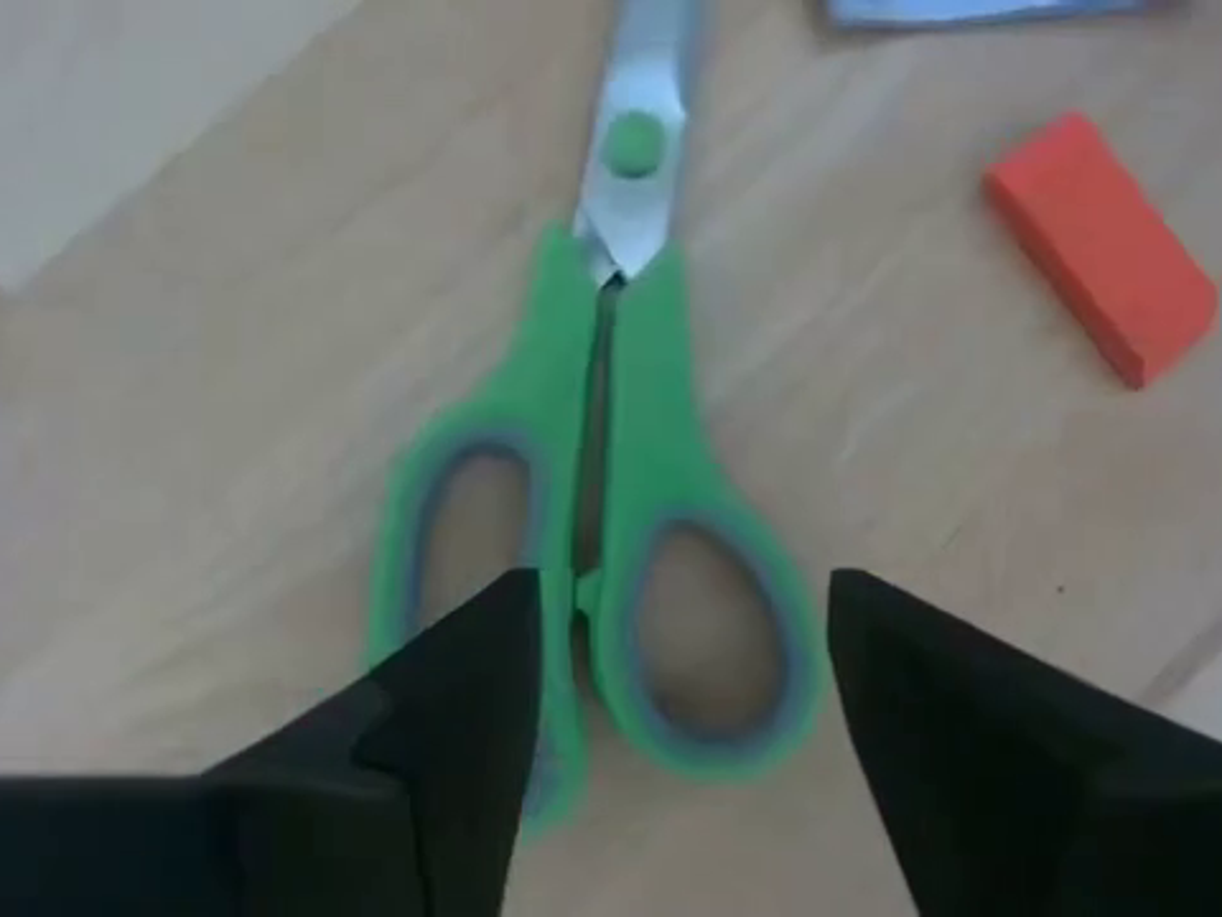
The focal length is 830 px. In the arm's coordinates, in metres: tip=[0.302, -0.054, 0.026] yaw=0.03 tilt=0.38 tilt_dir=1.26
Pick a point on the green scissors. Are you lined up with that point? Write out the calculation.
Green scissors: at (653, 439)
Going straight down, the gripper lands at: (656, 585)
Gap right in the image ≈ -0.001 m
Gap up in the image ≈ 0.024 m
Image right, in the arm's axes = (cos(yaw), sin(yaw)) = (cos(0.03), sin(0.03)) = (1.000, 0.030)
Image up, in the arm's axes = (-sin(yaw), cos(yaw)) = (-0.030, 1.000)
Move = gap right * image right + gap up * image up = -0.001 * (1.000, 0.030) + 0.024 * (-0.030, 1.000) = (-0.002, 0.024) m
New position = tip + move = (0.302, -0.054) + (-0.002, 0.024) = (0.300, -0.030) m
Distance to move = sqrt((-0.002)^2 + 0.024^2) = 0.024 m
Lined up (within 0.02 m)? 0.024 >= 0.02, so no
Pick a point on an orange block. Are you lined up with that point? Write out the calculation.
Orange block: at (1098, 248)
Going straight down, the gripper lands at: (656, 585)
Gap right in the image ≈ 0.080 m
Gap up in the image ≈ 0.059 m
Image right, in the arm's axes = (cos(yaw), sin(yaw)) = (cos(0.03), sin(0.03)) = (1.000, 0.030)
Image up, in the arm's axes = (-sin(yaw), cos(yaw)) = (-0.030, 1.000)
Move = gap right * image right + gap up * image up = 0.080 * (1.000, 0.030) + 0.059 * (-0.030, 1.000) = (0.078, 0.061) m
New position = tip + move = (0.302, -0.054) + (0.078, 0.061) = (0.380, 0.007) m
Distance to move = sqrt(0.078^2 + 0.061^2) = 0.099 m
Lined up (within 0.02 m)? 0.099 >= 0.02, so no
